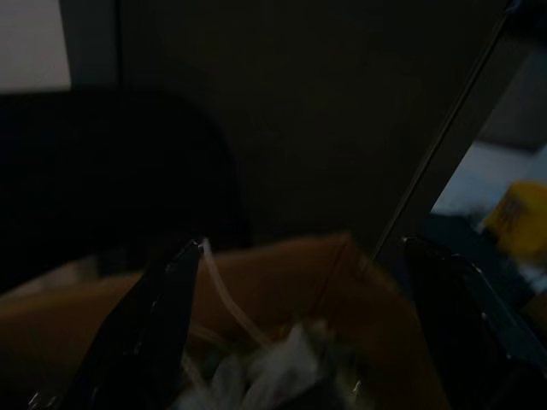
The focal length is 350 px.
what is distance of pixel column 387, row 202 to the camera
(Unit: cm) Return JSON.
=> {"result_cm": 60}
Checking: how far is pixel column 387, row 202 from pixel column 38, row 70? (Unit: cm) Return JSON.
=> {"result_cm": 52}
Depth estimate for pixel column 56, row 32, please. (Unit: cm) Return JSON.
=> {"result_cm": 36}
Pixel column 424, row 192 is how far from pixel column 361, row 263? (Unit: cm) Return JSON.
=> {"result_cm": 18}
Can you tell how far pixel column 336, row 295 is from the camera? (Unit: cm) Return JSON.
=> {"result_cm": 52}
